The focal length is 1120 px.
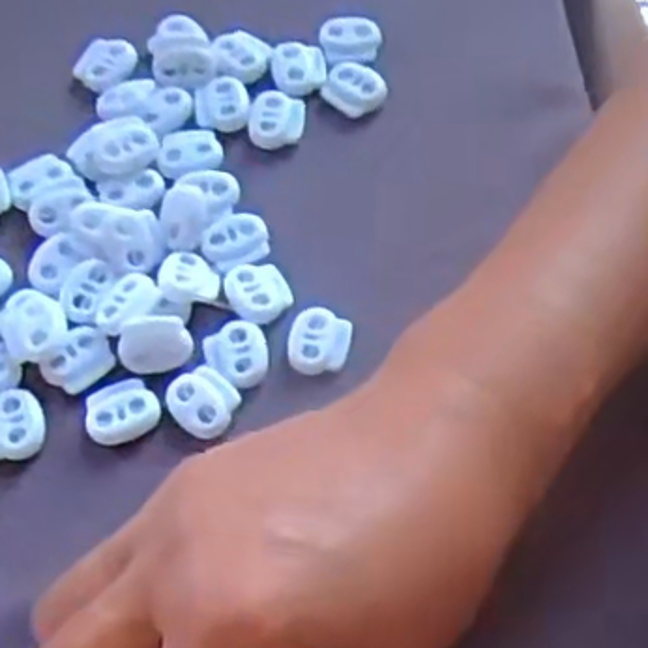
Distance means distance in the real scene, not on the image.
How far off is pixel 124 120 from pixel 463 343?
167mm

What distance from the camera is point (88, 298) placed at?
363 millimetres

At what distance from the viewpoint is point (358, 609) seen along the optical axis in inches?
9.94

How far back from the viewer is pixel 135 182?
38.9 centimetres

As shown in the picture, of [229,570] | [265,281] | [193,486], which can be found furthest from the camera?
[265,281]

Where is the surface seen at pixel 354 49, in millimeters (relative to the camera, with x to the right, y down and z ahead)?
(12, -99, 413)

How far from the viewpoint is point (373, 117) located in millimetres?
403

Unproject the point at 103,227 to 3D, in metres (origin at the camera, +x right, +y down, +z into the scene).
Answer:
(-0.071, -0.031, 0.374)

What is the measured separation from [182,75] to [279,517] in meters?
0.20

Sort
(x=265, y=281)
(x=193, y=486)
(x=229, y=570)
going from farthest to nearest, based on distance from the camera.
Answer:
1. (x=265, y=281)
2. (x=193, y=486)
3. (x=229, y=570)

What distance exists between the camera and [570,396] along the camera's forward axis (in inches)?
10.95

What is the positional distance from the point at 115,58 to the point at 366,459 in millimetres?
212

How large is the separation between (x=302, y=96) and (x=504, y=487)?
18.7cm

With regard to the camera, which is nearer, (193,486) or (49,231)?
(193,486)

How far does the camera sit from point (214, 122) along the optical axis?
0.40 meters

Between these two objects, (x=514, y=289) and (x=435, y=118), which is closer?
(x=514, y=289)

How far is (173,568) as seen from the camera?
25.4cm

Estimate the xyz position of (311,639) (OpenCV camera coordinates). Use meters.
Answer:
(-0.003, 0.071, 0.250)

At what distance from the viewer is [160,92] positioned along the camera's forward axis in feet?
1.33

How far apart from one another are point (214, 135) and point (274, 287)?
6.7 centimetres

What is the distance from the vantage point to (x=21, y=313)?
1.187ft

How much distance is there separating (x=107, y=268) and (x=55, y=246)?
0.02 m

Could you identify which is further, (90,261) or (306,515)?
(90,261)
